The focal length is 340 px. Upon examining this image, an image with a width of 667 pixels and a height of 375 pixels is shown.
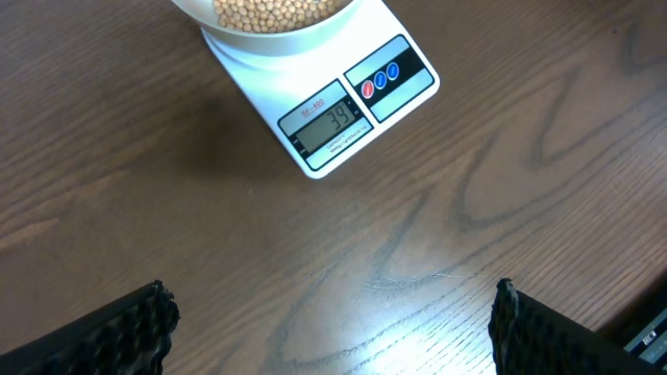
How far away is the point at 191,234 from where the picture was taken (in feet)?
0.97

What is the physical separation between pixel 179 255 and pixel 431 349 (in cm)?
23.4

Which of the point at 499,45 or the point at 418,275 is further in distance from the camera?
the point at 499,45

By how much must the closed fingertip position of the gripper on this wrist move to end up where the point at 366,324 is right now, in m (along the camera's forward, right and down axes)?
(0.198, 0.027, 0.085)

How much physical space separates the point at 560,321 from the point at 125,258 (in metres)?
0.32

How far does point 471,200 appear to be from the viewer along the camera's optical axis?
1.020 feet

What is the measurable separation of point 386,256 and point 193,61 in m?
0.25

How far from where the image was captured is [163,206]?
0.30 m

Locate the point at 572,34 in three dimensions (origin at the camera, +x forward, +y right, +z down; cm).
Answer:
(33.6, 23.7, -15.4)

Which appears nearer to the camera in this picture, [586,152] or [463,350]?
[463,350]

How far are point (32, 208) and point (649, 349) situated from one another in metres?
0.55

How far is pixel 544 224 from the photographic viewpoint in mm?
311

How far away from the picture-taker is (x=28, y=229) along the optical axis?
0.958 feet

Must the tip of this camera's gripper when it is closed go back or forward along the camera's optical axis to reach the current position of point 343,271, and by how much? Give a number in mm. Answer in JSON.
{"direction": "forward", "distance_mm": 203}

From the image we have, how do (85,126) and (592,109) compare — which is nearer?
(85,126)

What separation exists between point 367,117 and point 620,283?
0.28 meters

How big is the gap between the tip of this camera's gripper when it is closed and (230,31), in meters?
0.19

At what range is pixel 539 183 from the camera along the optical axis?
31.5 cm

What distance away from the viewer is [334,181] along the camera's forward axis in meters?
0.31

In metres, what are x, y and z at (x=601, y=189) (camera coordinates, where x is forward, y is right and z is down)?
(0.317, 0.251, 0.001)

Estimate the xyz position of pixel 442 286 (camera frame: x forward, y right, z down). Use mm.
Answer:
(300, 94, 88)

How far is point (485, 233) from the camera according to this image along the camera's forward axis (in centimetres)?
30.7

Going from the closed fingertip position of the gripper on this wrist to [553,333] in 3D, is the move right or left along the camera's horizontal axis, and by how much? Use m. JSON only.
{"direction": "right", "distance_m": 0.048}

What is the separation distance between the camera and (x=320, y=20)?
27.9cm

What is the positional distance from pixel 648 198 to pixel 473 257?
18.1 cm
